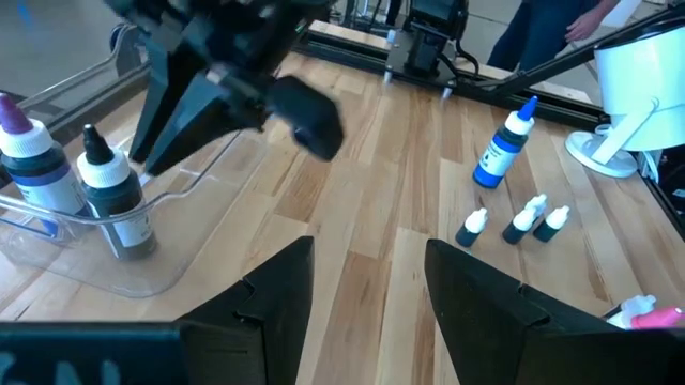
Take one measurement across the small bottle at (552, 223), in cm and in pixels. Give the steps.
Actual size ≈ 4.7 cm
Edge pixels: (537, 239), (568, 208)
Size in pixels = √((568 - 537)² + (239 - 208)²) = 44 px
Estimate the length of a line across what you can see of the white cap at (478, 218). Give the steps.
Actual size ≈ 2.6 cm
Edge pixels: (470, 230), (486, 209)
Size in pixels = √((486 - 470)² + (230 - 209)²) = 26 px
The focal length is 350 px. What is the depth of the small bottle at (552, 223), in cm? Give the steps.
Depth = focal length × actual size / size in pixels = 350 × 4.7 / 44 = 37.4 cm
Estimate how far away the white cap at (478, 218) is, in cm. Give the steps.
Depth = focal length × actual size / size in pixels = 350 × 2.6 / 26 = 35.0 cm
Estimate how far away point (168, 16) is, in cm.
21.9
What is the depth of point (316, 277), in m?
0.308
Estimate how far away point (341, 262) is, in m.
0.324
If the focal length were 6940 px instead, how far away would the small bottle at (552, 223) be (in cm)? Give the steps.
Depth = focal length × actual size / size in pixels = 6940 × 4.7 / 44 = 741.3 cm
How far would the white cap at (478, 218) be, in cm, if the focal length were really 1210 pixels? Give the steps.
Depth = focal length × actual size / size in pixels = 1210 × 2.6 / 26 = 121.0 cm
